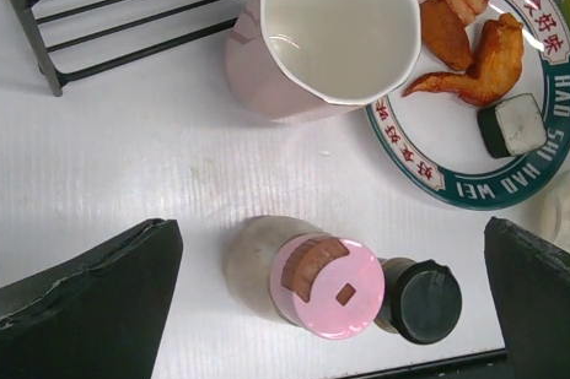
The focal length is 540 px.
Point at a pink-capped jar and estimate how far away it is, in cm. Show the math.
Location: (304, 274)
Opposite edges: (288, 323), (320, 230)
Size in pixels = √((320 − 288)² + (323 − 230)²) = 98 px
Actual size ≈ 4.6 cm
Distance from the camera = focal length × actual size / size in pixels = 540 × 4.6 / 98 = 25.3 cm
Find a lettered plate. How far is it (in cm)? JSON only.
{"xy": [424, 123], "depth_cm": 38.7}
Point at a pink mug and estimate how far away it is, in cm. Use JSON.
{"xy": [326, 34], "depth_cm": 31.3}
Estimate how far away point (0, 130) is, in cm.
28.7
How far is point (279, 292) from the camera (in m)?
0.255
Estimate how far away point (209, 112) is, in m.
0.332
